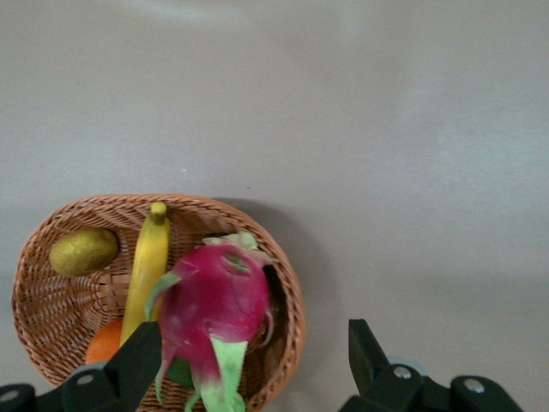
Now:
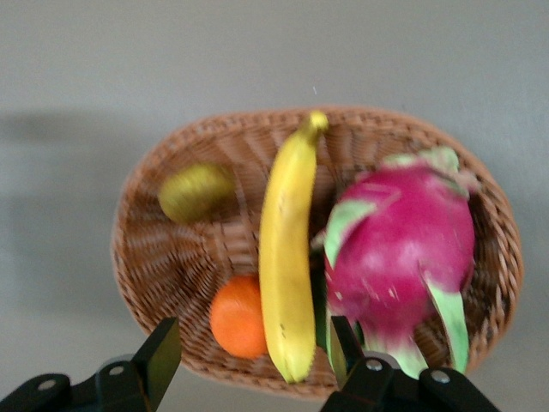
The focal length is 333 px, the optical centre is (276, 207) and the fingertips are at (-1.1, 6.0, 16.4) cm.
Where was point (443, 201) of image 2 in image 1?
[230, 275]
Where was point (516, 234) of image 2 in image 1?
[299, 297]
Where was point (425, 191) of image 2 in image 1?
[216, 268]
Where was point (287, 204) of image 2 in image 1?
[144, 267]
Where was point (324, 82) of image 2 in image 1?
[192, 166]
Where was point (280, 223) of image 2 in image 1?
[138, 281]
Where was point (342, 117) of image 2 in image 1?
[184, 204]
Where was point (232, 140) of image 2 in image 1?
[110, 213]
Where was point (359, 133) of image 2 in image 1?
[200, 214]
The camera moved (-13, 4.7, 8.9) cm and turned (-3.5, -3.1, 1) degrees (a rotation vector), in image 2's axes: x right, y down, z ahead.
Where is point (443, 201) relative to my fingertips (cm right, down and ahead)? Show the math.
Same point in image 1: (230, 275)
Lens distortion: small
Without the rotation = (230, 275) rotated by (3.5, 3.1, -1) degrees = (250, 254)
Shift in x = 250 - 443 = -193 px
Pixels from centre = 250 - 276 = -26 px
Depth = (focal length * move right - pixels from centre * move ahead) / shift = (333 * (-13) - (-26) * 8.9) / (-193) = (-4329 - (-231.4)) / (-193) = -4097.6 / (-193) = 21.2 cm
Right of the camera = (x - centre x) * depth / focal length = (443 - 276) * 21.2 / 333 = 10.6 cm
Down from the camera = (y - centre y) * depth / focal length = (201 - 207) * 21.2 / 333 = -0.4 cm
Offset = (right, down, depth) - fingertips = (10.6, -0.4, 21.2) - (-1.1, 6.0, 16.4) = (11.7, -6.4, 4.8) cm
If I closed now, would that point be between the fingertips? no
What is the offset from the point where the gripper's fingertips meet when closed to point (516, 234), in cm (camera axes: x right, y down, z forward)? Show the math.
Same point in image 1: (299, 297)
Lens distortion: small
Without the rotation = (299, 297) rotated by (3.5, 3.1, -1) degrees = (318, 275)
Shift in x = 318 - 516 = -198 px
Pixels from centre = 318 - 276 = 42 px
Depth = (focal length * move right - pixels from centre * move ahead) / shift = (333 * (-13) - 42 * 8.9) / (-198) = (-4329 - 373.8) / (-198) = -4702.8 / (-198) = 23.8 cm
Right of the camera ≈ 17.4 cm
Down from the camera ≈ 2.0 cm
Offset = (right, down, depth) - fingertips = (17.4, 2.0, 23.8) - (-1.1, 6.0, 16.4) = (18.5, -4.0, 7.4) cm
If I closed now, would that point be between the fingertips? no
